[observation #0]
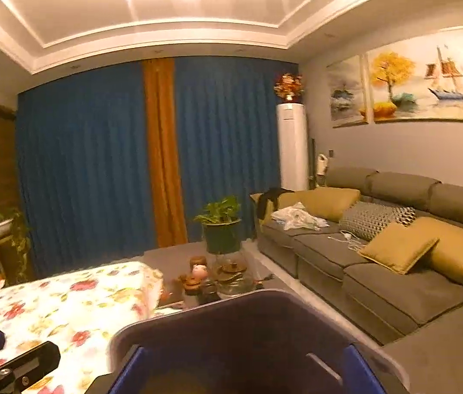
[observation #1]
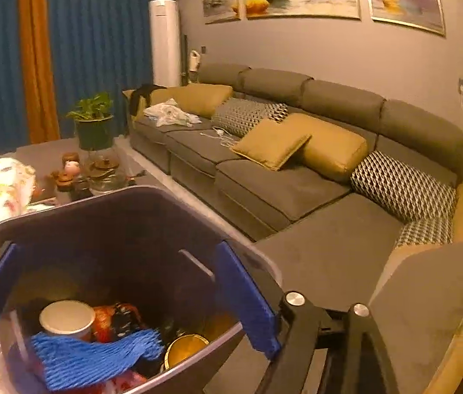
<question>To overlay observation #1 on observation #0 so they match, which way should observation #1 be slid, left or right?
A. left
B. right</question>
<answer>B</answer>
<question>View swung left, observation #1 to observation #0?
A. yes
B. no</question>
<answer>A</answer>
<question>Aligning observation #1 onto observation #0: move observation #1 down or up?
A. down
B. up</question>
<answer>A</answer>
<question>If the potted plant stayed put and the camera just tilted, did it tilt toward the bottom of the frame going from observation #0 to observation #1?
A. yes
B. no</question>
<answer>A</answer>
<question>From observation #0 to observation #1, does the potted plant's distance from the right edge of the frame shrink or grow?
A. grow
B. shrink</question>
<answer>A</answer>
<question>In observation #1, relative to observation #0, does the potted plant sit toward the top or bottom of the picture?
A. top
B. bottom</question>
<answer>A</answer>
